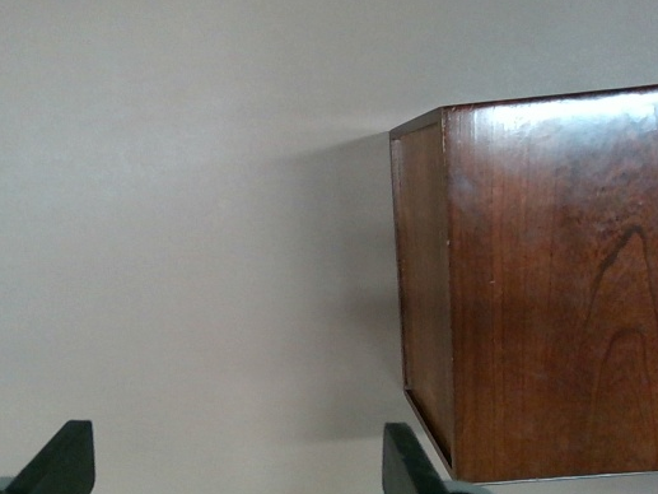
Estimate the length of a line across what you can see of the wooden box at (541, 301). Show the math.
Real size ~ 33.5 cm
Edge pixels: (530, 99), (552, 474)
Size in the image = sqrt((552 - 530)**2 + (474 - 99)**2) = 376 px
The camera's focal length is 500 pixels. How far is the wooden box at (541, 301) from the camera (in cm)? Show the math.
Distance = focal length * real size / size in the image = 500 * 33.5 / 376 = 44.5 cm
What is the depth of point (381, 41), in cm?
59.2
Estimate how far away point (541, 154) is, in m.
0.406
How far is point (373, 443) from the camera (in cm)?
67.5
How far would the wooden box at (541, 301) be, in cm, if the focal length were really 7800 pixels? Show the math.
Distance = focal length * real size / size in the image = 7800 * 33.5 / 376 = 694.9 cm
